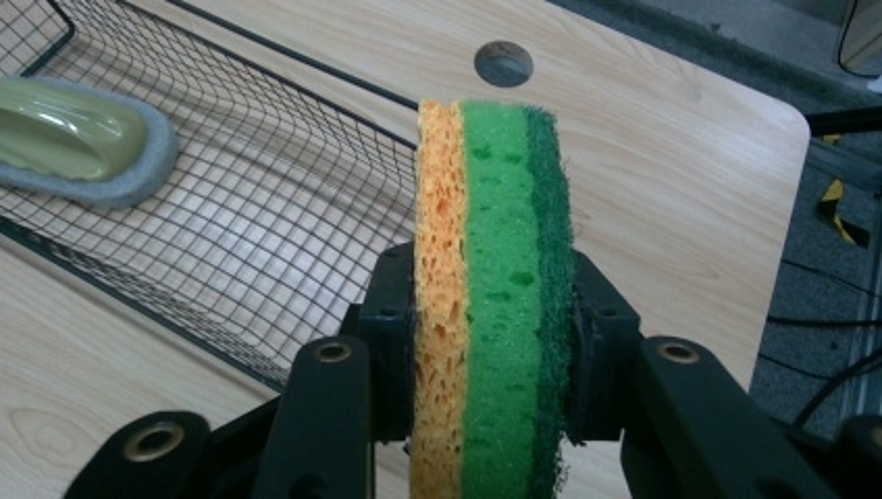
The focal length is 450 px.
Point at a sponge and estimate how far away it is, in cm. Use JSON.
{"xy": [494, 265], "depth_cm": 7.6}
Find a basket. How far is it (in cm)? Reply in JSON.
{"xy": [238, 256], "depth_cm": 30.1}
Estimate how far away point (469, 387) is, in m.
0.07
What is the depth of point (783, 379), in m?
0.92
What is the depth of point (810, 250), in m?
1.01
